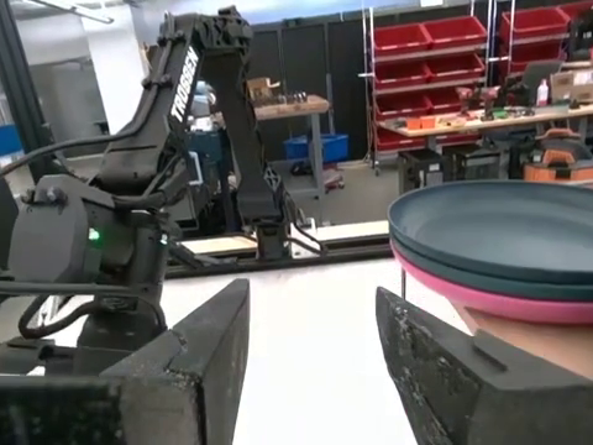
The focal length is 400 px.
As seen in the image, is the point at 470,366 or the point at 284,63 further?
the point at 284,63

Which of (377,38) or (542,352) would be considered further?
(377,38)

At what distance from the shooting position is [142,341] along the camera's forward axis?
0.957ft

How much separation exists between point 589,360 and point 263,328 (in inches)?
14.58

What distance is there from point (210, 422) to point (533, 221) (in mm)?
384

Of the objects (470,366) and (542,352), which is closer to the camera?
(470,366)

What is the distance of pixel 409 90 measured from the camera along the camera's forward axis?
3.79 metres

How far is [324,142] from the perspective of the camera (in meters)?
3.58

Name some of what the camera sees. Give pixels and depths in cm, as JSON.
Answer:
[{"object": "dark teal plate", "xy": [525, 235], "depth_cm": 36.1}, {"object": "salmon pink plate", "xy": [489, 300], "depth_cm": 25.0}]

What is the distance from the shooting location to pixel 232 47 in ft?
1.66

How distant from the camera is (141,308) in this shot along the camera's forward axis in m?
0.30

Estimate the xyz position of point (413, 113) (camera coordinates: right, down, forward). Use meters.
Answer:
(1.075, -1.016, 3.790)

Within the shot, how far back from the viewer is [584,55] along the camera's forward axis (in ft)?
11.77

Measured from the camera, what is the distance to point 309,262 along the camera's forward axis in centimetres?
69.0

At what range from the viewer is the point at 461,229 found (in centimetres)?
37.0

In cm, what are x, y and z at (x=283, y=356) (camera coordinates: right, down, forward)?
(-1.6, 15.9, 47.3)

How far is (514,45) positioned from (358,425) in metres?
4.33

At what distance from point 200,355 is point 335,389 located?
38.9cm
